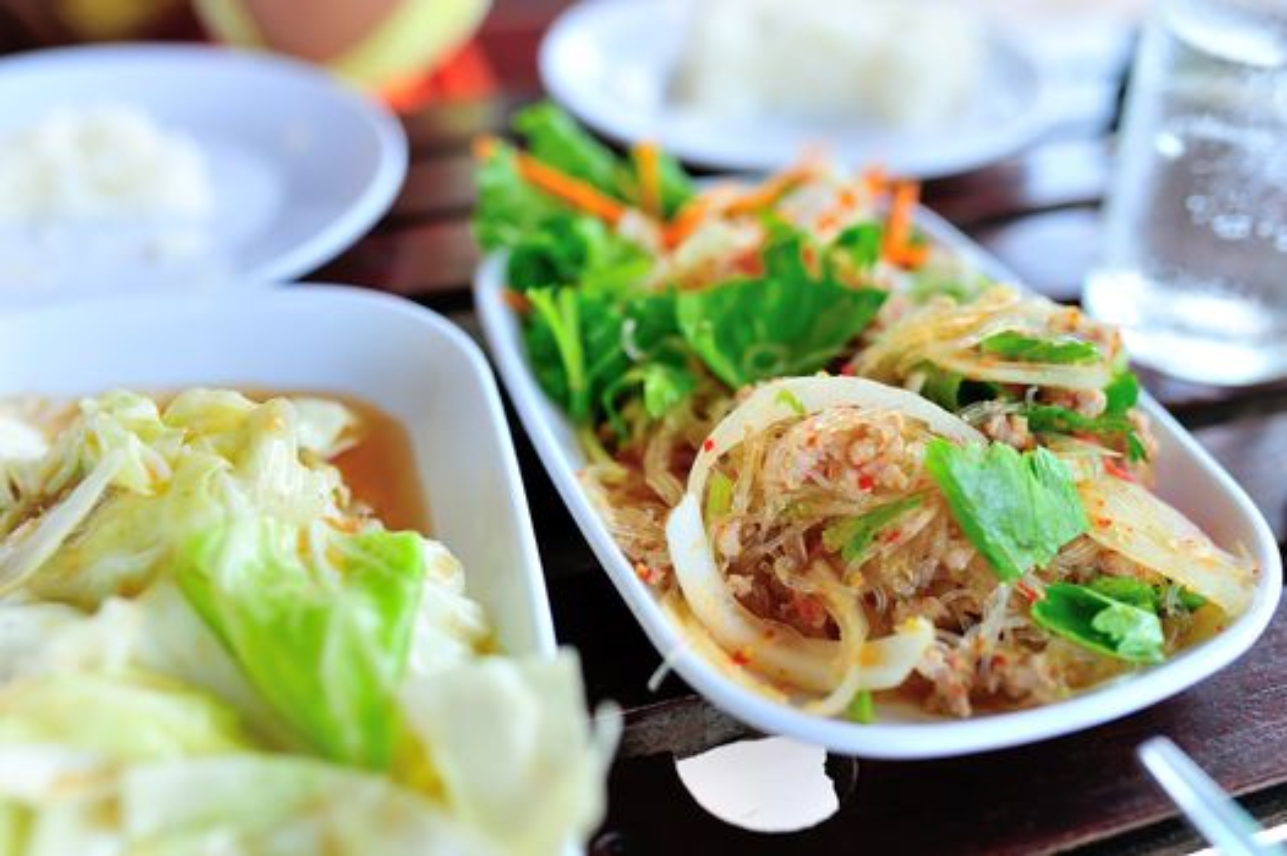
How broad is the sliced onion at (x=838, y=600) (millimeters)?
I'd put it at 57 millimeters.
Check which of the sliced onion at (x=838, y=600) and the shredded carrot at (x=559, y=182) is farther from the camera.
The shredded carrot is further.
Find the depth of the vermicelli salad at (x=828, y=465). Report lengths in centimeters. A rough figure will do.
34 centimeters.
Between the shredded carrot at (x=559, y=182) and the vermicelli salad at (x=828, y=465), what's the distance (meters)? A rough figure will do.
It's about 0.16 meters.
